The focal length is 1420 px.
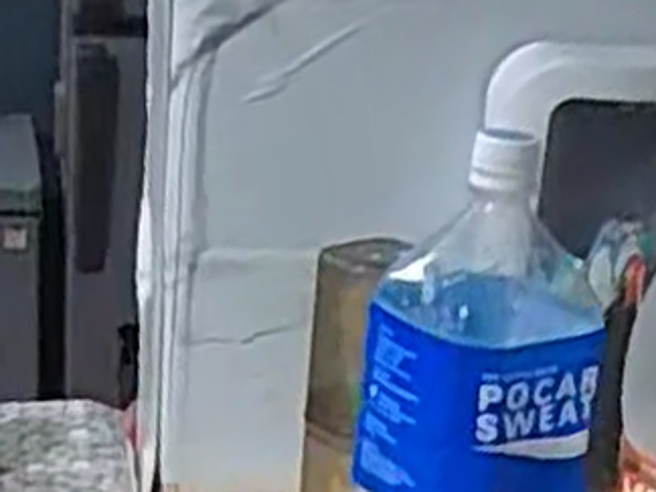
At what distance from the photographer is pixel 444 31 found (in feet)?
2.995

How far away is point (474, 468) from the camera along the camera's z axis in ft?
2.093

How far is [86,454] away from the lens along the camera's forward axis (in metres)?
1.031

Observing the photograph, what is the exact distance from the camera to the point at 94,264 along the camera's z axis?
217.5cm

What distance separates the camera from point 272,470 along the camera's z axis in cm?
97.4

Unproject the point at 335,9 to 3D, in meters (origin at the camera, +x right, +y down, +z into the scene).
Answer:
(0.004, -0.146, 0.894)

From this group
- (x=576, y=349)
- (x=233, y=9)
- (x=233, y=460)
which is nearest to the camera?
(x=576, y=349)

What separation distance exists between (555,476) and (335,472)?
21.6cm

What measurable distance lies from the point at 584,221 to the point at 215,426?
0.927 ft

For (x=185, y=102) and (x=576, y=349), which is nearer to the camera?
(x=576, y=349)

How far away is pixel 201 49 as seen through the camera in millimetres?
896

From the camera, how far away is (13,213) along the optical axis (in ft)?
7.129

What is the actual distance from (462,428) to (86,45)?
158.4cm

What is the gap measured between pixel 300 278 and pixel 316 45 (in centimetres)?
15.3

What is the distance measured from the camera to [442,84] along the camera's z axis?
951 millimetres

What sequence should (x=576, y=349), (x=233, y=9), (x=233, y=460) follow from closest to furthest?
1. (x=576, y=349)
2. (x=233, y=9)
3. (x=233, y=460)

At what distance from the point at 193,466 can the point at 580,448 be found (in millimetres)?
378

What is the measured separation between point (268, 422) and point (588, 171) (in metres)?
0.273

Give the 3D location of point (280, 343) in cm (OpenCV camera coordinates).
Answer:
(-3.2, 6.6, 95.8)

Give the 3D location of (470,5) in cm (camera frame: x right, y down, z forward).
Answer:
(9.0, -15.2, 91.6)

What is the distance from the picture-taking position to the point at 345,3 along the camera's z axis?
893mm

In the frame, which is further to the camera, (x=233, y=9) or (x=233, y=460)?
(x=233, y=460)
